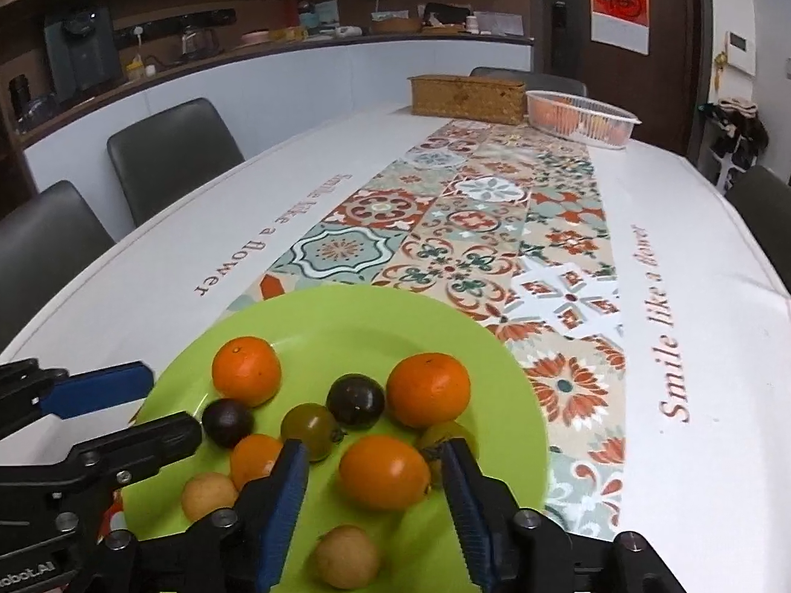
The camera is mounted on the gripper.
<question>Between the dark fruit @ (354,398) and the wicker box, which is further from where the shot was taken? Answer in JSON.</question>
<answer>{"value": "wicker box"}</answer>
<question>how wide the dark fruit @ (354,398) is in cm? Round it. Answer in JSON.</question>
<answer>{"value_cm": 3}</answer>
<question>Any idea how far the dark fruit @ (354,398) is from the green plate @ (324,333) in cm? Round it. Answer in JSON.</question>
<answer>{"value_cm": 7}</answer>
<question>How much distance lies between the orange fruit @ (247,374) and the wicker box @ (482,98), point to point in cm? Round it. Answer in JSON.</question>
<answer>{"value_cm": 77}</answer>
